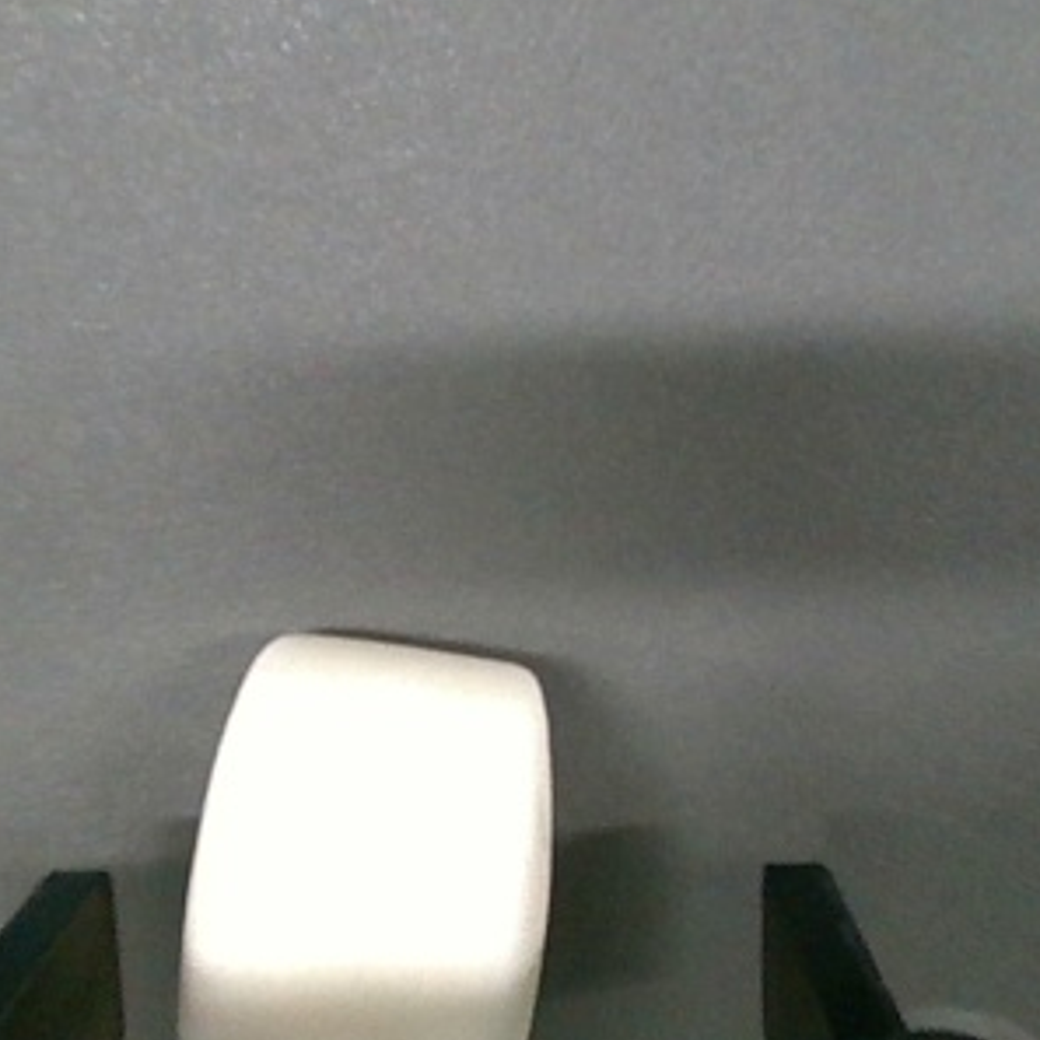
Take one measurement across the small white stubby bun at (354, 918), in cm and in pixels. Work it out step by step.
True span ~ 3.7 cm
Edge pixels: (185, 894), (542, 945)
Span in the image = sqrt((542 - 185)**2 + (945 - 894)**2) = 361 px
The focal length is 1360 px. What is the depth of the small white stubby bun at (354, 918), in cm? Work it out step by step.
Distance = focal length * true span / span in the image = 1360 * 3.7 / 361 = 13.9 cm
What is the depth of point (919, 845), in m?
0.173
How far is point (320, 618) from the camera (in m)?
0.167
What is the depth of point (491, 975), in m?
0.135
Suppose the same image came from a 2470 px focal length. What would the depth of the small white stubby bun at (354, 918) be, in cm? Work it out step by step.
Distance = focal length * true span / span in the image = 2470 * 3.7 / 361 = 25.3 cm
